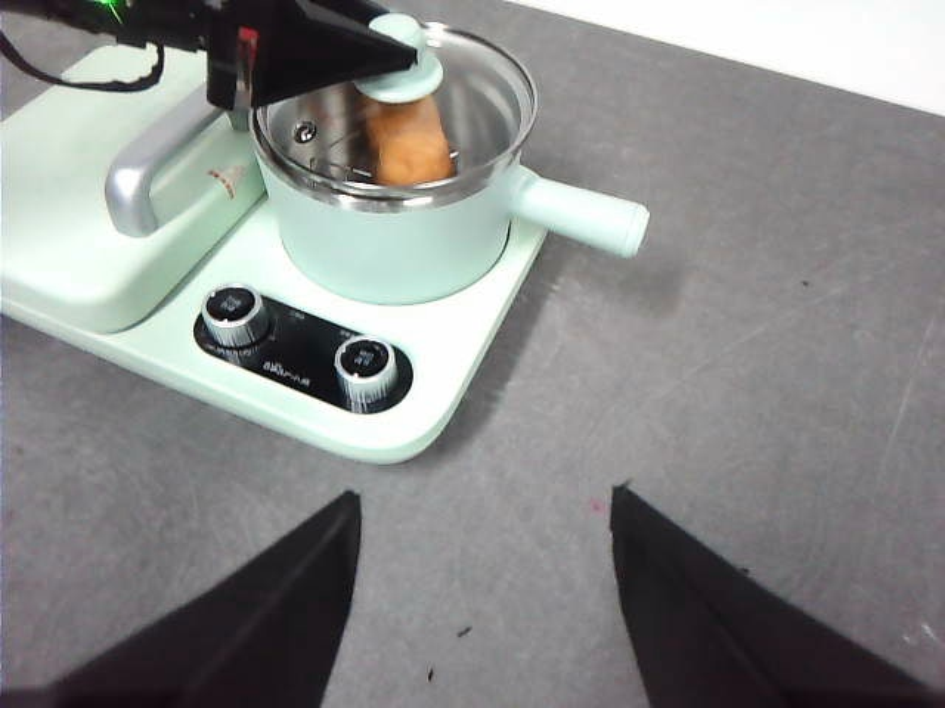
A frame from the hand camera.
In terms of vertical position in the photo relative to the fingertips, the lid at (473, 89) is further up.
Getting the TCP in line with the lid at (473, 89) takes 0.7 cm to the left and 7.4 cm up.
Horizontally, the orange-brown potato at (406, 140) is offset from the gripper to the left.
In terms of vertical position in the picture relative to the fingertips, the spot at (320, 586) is further down.
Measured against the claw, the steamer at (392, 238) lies left.
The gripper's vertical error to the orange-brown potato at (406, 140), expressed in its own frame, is 4.7 cm up.
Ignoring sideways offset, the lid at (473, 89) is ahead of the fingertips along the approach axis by 32.9 cm.
